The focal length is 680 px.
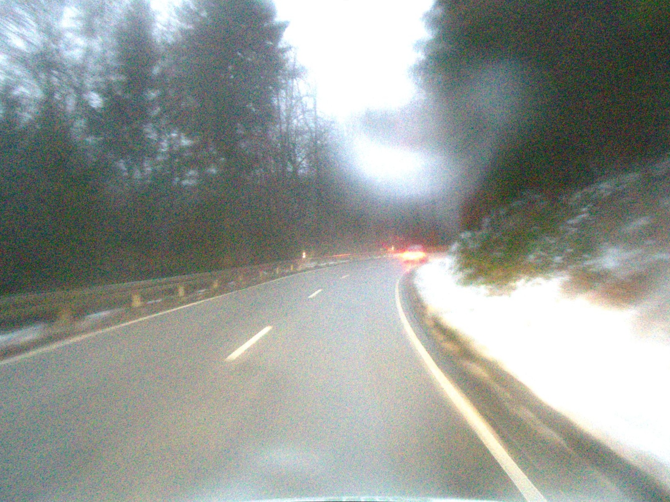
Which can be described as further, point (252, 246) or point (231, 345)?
point (252, 246)

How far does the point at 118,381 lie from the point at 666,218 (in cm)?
897

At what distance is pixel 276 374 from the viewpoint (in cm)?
877

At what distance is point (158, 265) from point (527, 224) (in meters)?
15.0

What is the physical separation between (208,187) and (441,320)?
1053 inches

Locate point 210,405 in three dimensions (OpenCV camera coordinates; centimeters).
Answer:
(-127, 151, 692)

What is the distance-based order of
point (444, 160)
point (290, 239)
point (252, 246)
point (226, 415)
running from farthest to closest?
point (290, 239)
point (252, 246)
point (444, 160)
point (226, 415)

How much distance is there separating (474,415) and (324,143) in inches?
2116

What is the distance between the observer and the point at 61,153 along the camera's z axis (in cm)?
2501

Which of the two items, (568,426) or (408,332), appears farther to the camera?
(408,332)

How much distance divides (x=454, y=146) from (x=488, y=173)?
8.36 meters

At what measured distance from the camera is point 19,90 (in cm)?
1772

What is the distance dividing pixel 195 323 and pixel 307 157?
150 feet

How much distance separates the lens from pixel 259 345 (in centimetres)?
1132

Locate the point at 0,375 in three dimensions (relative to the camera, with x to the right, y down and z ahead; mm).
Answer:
(-4283, 1513, 8715)

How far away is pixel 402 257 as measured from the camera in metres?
59.3

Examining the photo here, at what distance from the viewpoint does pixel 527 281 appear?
59.3 feet

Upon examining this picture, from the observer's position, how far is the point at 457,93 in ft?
75.6

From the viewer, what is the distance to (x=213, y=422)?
644cm

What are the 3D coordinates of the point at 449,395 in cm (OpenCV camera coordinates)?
(130, 157, 770)

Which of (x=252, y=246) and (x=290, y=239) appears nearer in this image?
(x=252, y=246)

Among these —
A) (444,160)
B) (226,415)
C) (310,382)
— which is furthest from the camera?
(444,160)

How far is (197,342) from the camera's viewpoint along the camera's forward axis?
1154 centimetres
